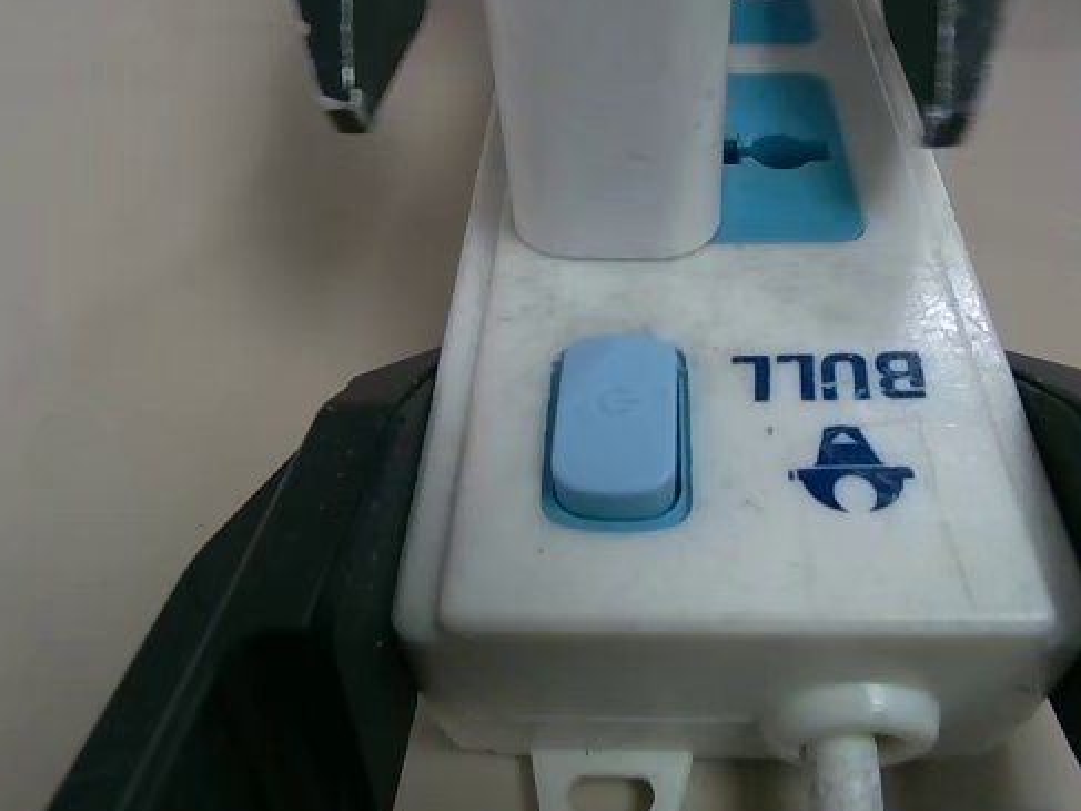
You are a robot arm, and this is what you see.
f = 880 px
Teleop here, how wide is the blue switch located at x=618, y=427 so I can set the jaws?
That'd be about 12 millimetres.

Compute the depth of the power strip located at x=888, y=514 in camera coordinates.
Roughly 76 millimetres.

What's the depth to the blue switch located at x=618, y=427?
79 millimetres, roughly.

